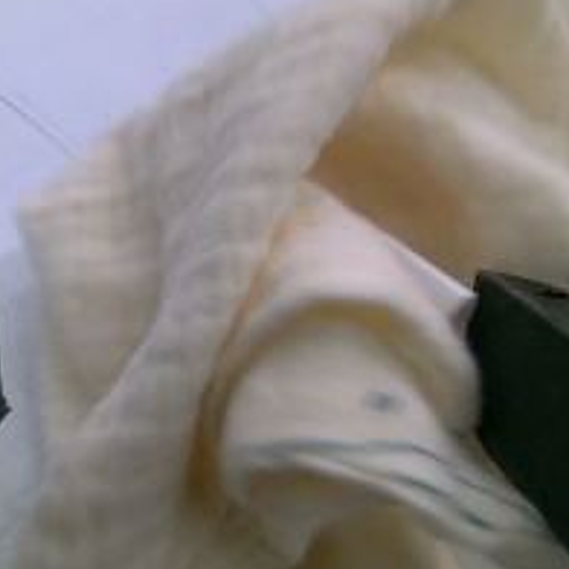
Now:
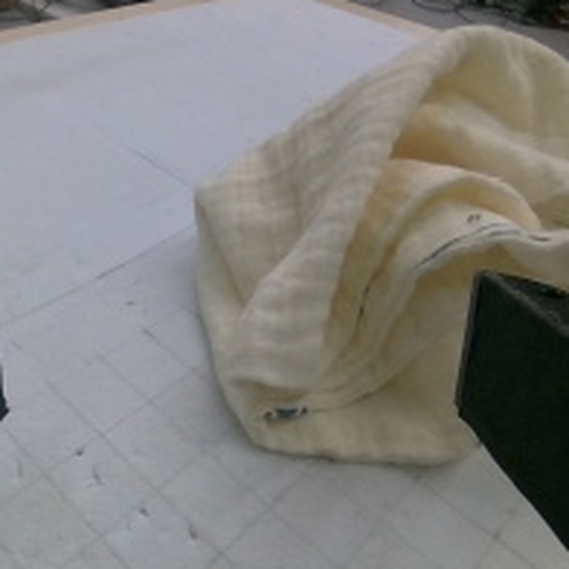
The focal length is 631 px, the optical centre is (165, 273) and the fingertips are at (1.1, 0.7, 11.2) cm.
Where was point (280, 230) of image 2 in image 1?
[138, 296]
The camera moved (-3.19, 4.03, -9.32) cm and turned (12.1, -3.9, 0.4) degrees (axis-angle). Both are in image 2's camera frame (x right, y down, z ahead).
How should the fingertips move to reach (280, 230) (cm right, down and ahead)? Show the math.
In image 1: (138, 296)
Lens distortion: small
With the camera's turn undone = (138, 296) rotated by (-12.1, 3.9, -0.4) degrees = (182, 433)
Shift in y = 433 − 230 = 203 px
Pixels from centre = 433 − 273 = 160 px
Depth = (focal length × move down − pixels from centre × move ahead) / shift = (631 × 4.03 − 160 × (-9.32)) / 203 = (2542.93 − (-1491.2)) / 203 = 4034.13 / 203 = 19.9 cm
Right of the camera = (x − centre x) × depth / focal length = (280 − 165) × 19.9 / 631 = 3.6 cm
Down from the camera = (y − centre y) × depth / focal length = (230 − 273) × 19.9 / 631 = -1.4 cm
From the fingertips = (right, down, depth) − fingertips = (3.6, -1.4, 19.9) − (1.1, 0.7, 11.2) = (2.5, -2.1, 8.7) cm
Between the fingers? no
